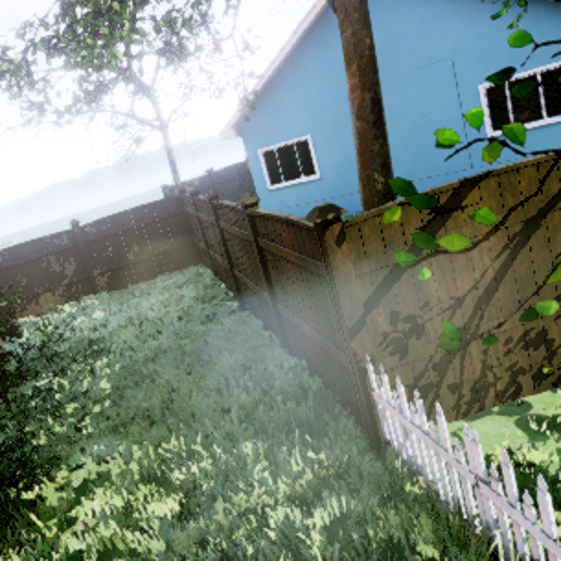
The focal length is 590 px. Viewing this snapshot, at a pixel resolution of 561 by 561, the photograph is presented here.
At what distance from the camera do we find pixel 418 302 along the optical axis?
600cm

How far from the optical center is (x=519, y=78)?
16037 millimetres

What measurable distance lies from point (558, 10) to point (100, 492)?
49.5 feet

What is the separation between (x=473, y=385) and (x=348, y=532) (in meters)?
2.22

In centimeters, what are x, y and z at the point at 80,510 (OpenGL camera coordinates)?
(-220, -252, -609)

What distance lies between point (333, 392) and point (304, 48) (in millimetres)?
13722

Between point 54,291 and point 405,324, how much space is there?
13981 millimetres

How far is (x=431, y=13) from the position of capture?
16.4 meters

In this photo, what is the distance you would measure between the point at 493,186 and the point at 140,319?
30.2ft

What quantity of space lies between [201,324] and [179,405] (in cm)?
429

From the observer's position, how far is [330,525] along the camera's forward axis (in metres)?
5.15

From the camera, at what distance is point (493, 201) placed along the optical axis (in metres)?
6.00

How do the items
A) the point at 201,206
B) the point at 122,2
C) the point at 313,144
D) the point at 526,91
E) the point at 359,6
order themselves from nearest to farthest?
the point at 526,91
the point at 359,6
the point at 122,2
the point at 201,206
the point at 313,144

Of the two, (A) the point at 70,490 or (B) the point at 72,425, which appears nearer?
(A) the point at 70,490

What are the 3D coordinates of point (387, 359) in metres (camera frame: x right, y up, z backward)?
(1.02, -0.80, -6.00)

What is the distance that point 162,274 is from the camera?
18004mm

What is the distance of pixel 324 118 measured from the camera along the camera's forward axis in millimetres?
18714

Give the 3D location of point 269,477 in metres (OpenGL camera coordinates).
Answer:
(-0.13, -1.90, -5.61)

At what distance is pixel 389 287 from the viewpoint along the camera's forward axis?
588cm

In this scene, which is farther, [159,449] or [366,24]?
[366,24]

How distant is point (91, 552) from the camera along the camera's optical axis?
526cm

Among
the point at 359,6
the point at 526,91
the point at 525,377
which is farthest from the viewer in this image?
the point at 359,6
